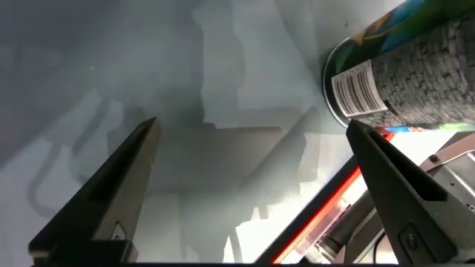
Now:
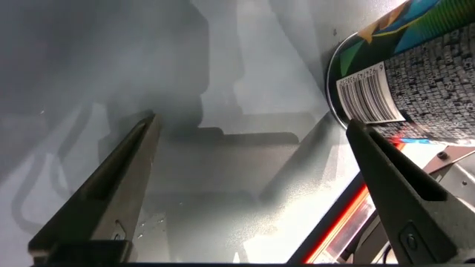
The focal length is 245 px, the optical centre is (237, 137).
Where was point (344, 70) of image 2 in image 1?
[338, 68]
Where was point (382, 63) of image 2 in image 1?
[369, 60]
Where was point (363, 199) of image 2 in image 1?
[351, 185]
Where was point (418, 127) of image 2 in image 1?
[398, 115]
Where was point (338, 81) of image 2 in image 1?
[333, 78]
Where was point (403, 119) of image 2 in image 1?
[386, 108]
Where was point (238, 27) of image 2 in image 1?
[250, 27]
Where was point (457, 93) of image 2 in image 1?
[425, 83]
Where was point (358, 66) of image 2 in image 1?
[350, 64]
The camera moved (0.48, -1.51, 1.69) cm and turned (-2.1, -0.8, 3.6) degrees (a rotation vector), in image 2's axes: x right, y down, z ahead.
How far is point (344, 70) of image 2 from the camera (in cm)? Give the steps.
Same point in image 1: (338, 68)
Lens distortion: small
Corrected for the turn = (338, 68) rotated by (2.1, 0.8, -3.6) degrees = (338, 51)
Parallax in y = 51 - 70 = -19 px
Pixels from centre = 51 - 137 = -86 px
Depth = (focal length · move down - pixels from centre · move ahead) / parallax = (245 · (-1.51) - (-86) · 1.69) / (-19) = (-369.95 - (-145.34)) / (-19) = -224.61 / (-19) = 11.8 cm
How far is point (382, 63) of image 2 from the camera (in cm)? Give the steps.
Same point in image 1: (369, 60)
Lens distortion: small
Corrected for the turn = (369, 60) rotated by (2.1, 0.8, -3.6) degrees = (370, 41)
Parallax in y = 41 - 63 = -22 px
Pixels from centre = 41 - 137 = -96 px
Depth = (focal length · move down - pixels from centre · move ahead) / parallax = (245 · (-1.51) - (-96) · 1.69) / (-22) = (-369.95 - (-162.24)) / (-22) = -207.71 / (-22) = 9.4 cm
